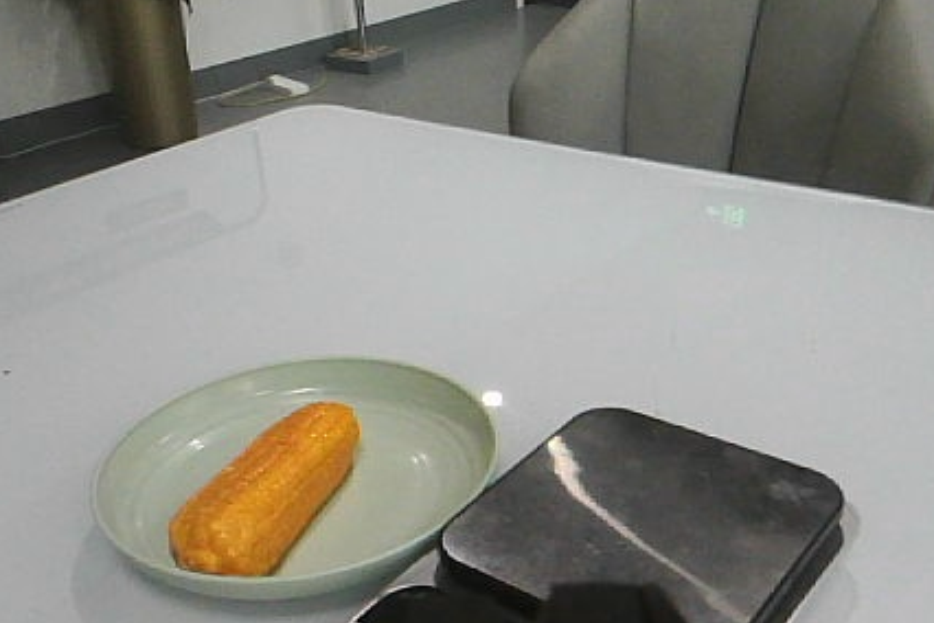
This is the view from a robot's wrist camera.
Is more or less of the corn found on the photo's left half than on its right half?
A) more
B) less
A
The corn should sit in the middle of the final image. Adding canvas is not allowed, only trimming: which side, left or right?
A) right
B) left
A
